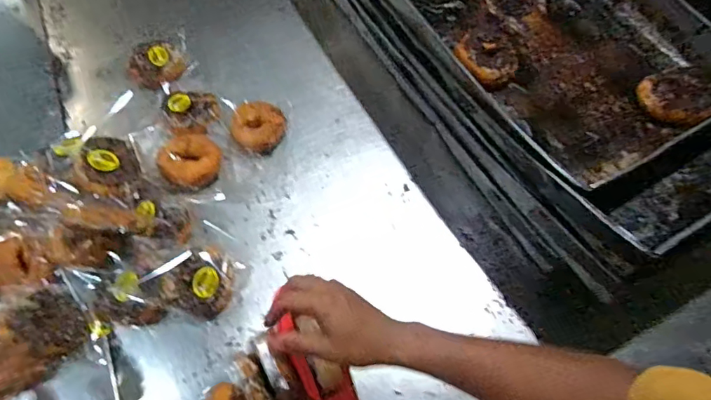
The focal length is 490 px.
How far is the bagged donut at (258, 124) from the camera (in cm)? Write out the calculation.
Endpoints: (229, 128), (286, 128)
Actual size ≈ 9.6 cm
Apparent size = 286 - 229 = 57 px
Distance = focal length × actual size / apparent size = 490 × 9.6 / 57 = 82.5 cm
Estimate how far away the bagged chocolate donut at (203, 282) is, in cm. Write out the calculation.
Endpoints: (158, 267), (235, 294)
Actual size ≈ 11.7 cm
Apparent size = √((235 - 158)² + (294 - 267)²) = 82 px
Distance = focal length × actual size / apparent size = 490 × 11.7 / 82 = 69.9 cm
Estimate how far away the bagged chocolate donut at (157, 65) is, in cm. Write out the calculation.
Endpoints: (127, 66), (188, 66)
Actual size ≈ 11.1 cm
Apparent size = 188 - 127 = 61 px
Distance = focal length × actual size / apparent size = 490 × 11.1 / 61 = 89.2 cm
